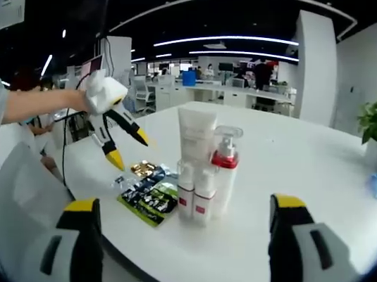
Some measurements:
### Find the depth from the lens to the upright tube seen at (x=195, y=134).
~20.5 centimetres

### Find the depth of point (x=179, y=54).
~500.7 centimetres

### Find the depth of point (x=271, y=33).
~296.9 centimetres

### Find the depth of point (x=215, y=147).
~20.4 centimetres

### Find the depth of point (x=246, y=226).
~21.7 centimetres

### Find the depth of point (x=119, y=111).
~30.4 centimetres

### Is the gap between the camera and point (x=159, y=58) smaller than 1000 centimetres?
yes

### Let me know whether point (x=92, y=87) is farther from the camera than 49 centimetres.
no

